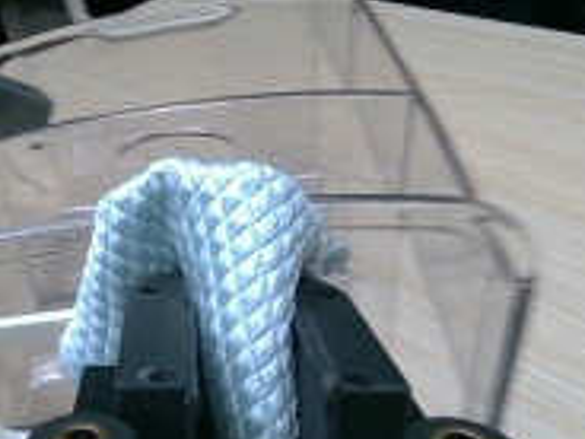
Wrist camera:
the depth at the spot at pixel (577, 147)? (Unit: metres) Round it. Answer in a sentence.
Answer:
Seen from the camera, the spot at pixel (577, 147) lies at a depth of 0.41m.
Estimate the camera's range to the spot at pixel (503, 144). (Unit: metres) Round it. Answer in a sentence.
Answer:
Looking through the camera, the spot at pixel (503, 144) is about 0.41m away.
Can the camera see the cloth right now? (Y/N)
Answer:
Y
